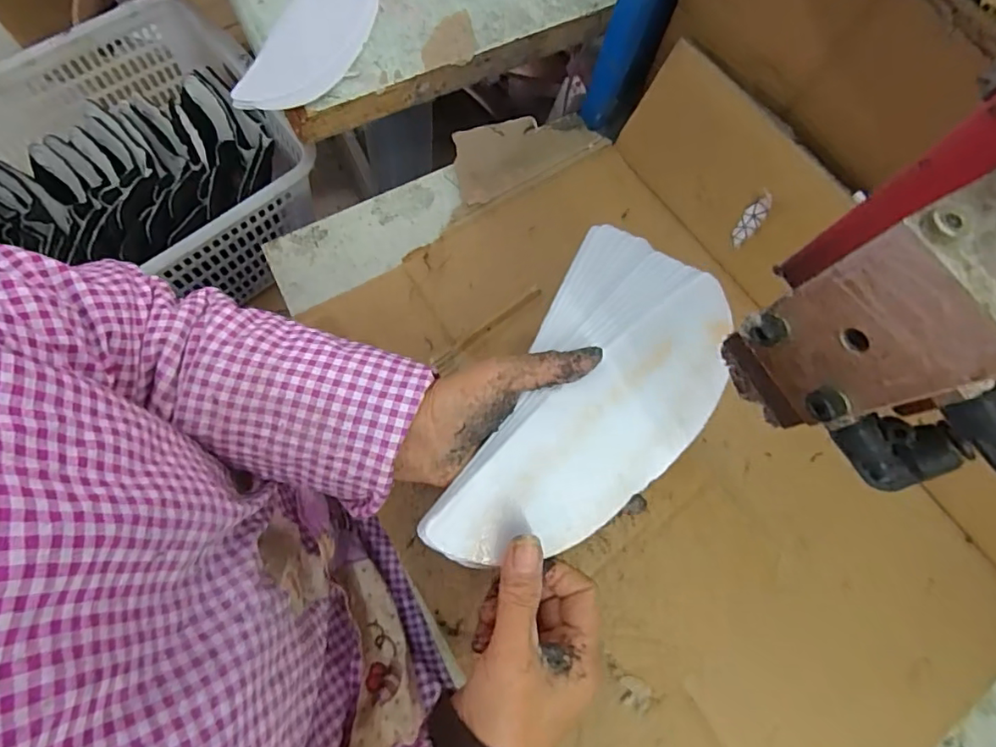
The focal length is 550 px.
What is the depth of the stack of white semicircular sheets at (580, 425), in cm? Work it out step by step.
Endpoints: (654, 247), (468, 567)
Real size ≈ 21.4 cm
Apparent size = √((654 - 468)² + (567 - 247)²) = 370 px
Depth = focal length × real size / apparent size = 550 × 21.4 / 370 = 31.8 cm
